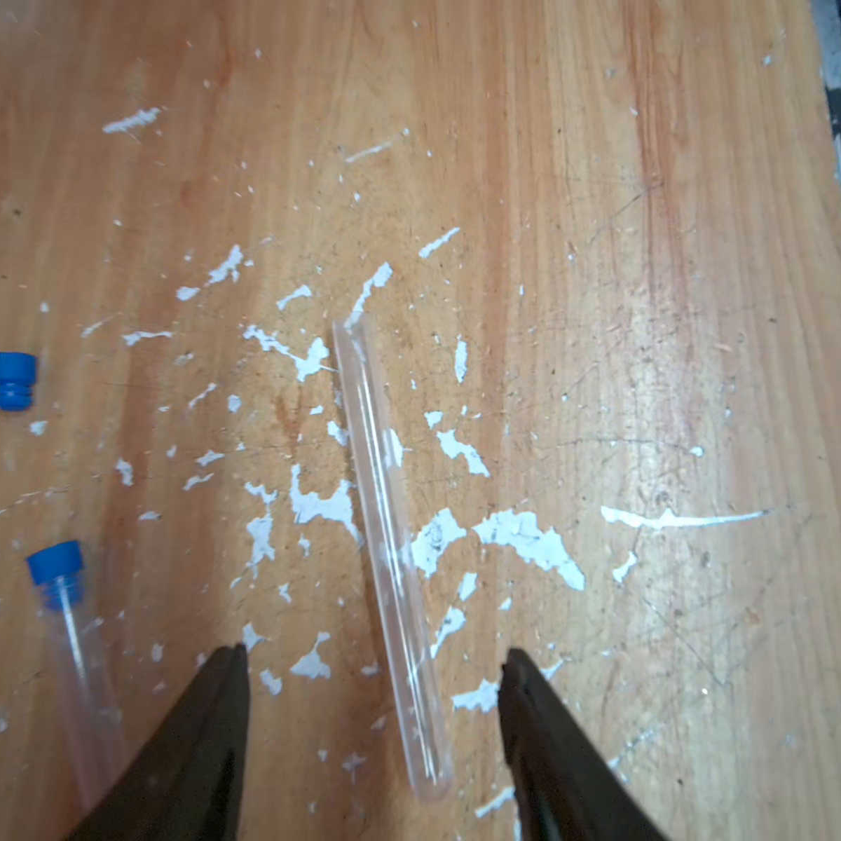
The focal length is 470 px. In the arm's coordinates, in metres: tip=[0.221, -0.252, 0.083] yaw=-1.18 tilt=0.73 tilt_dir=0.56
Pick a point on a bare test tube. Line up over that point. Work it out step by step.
Bare test tube: at (390, 561)
Where the gripper would land: (409, 616)
Offset right in the picture ≈ -0.006 m
Offset up in the picture ≈ 0.018 m
Picture right, in the arm's axes = (cos(yaw), sin(yaw)) = (cos(-1.18), sin(-1.18)) = (0.381, -0.925)
Picture up, in the arm's axes = (-sin(yaw), cos(yaw)) = (0.925, 0.381)
Move = offset right * picture right + offset up * picture up = -0.006 * (0.381, -0.925) + 0.018 * (0.925, 0.381) = (0.014, 0.012) m
Target = tip + move = (0.221, -0.252) + (0.014, 0.012) = (0.235, -0.240) m
Distance to move = sqrt(0.014^2 + 0.012^2) = 0.018 m
Lined up already (within 0.02 m)? 0.018 < 0.02, so yes
